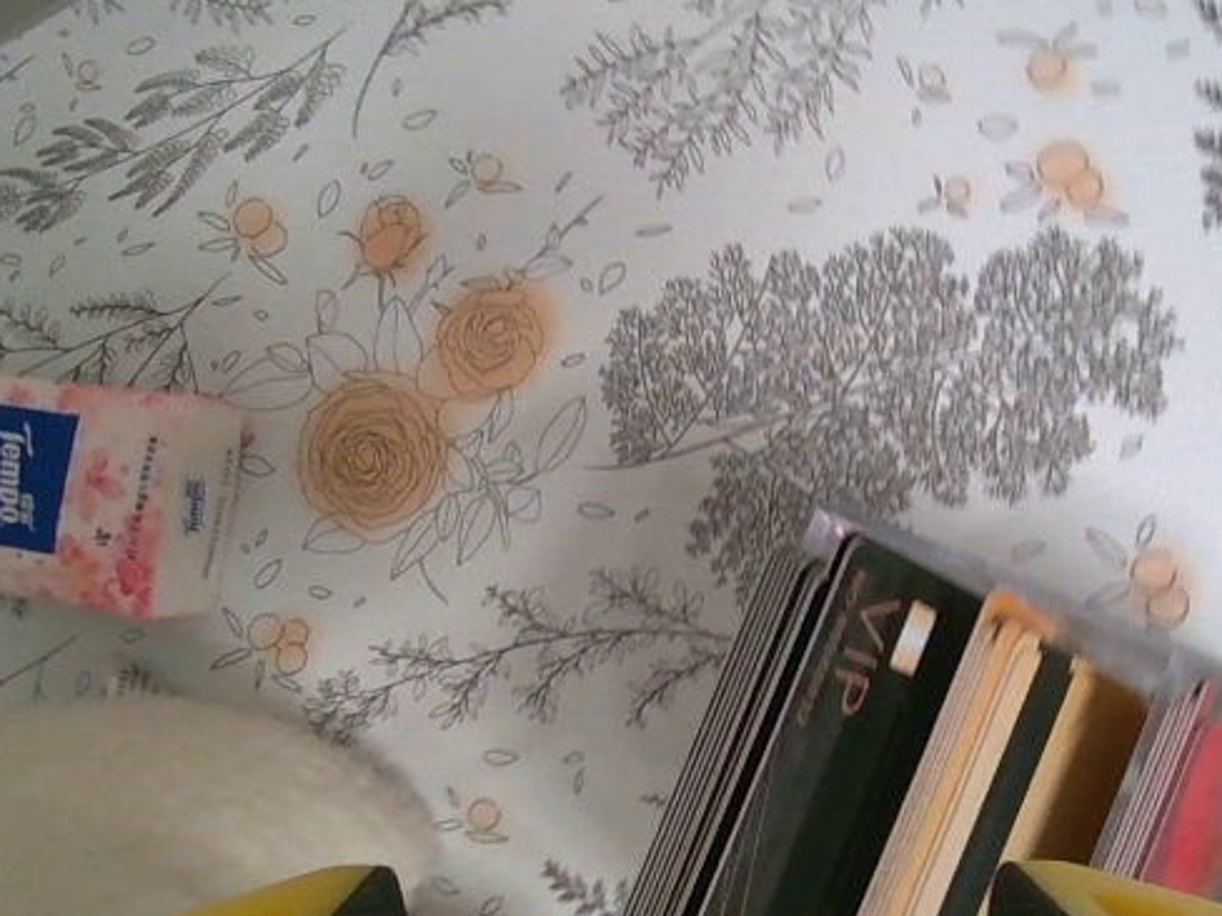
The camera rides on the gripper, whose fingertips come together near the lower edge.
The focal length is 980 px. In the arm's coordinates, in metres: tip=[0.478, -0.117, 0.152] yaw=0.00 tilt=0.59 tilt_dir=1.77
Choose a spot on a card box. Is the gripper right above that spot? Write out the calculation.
Card box: at (945, 802)
Where the gripper would land: (741, 824)
Gap right in the picture ≈ 0.032 m
Gap up in the picture ≈ 0.001 m
Picture right, in the arm's axes = (cos(yaw), sin(yaw)) = (cos(0.00), sin(0.00)) = (1.000, 0.000)
Picture up, in the arm's axes = (-sin(yaw), cos(yaw)) = (0.000, 1.000)
Move = gap right × picture right + gap up × picture up = 0.032 × (1.000, 0.000) + 0.001 × (0.000, 1.000) = (0.032, 0.001) m
Target = tip + move = (0.478, -0.117) + (0.032, 0.001) = (0.510, -0.116) m
Distance to move = √(0.032² + 0.001²) = 0.032 m
Lined up (within 0.02 m)? 0.032 ≥ 0.02, so no
